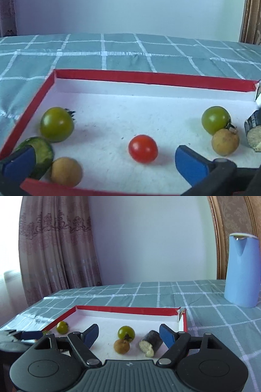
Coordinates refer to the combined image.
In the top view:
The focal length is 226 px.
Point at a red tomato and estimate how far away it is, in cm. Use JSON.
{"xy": [142, 148], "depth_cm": 19.3}
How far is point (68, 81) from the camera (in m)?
0.308
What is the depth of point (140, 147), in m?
0.194
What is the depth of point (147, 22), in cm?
106.2
